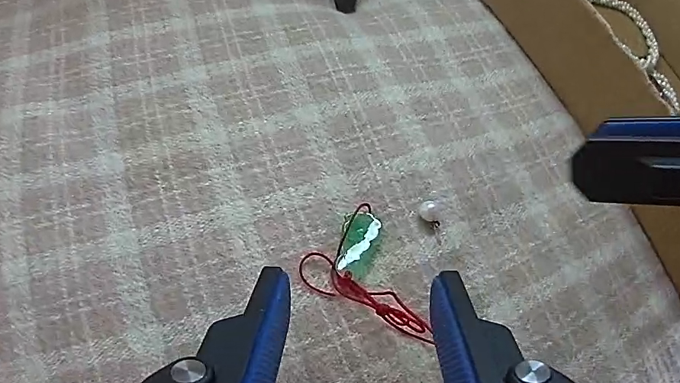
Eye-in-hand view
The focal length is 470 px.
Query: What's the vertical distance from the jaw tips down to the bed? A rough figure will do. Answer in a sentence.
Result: I'd estimate 5 centimetres.
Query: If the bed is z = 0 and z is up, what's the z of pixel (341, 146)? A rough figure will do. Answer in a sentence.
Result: Its height is 0 centimetres.
